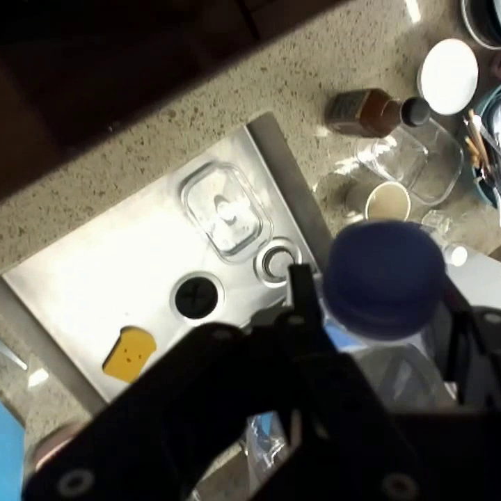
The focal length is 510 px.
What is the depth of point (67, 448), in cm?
8.5
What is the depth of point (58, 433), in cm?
82.1
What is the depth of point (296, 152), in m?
0.894
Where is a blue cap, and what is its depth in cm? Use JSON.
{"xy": [385, 272], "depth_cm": 14.0}
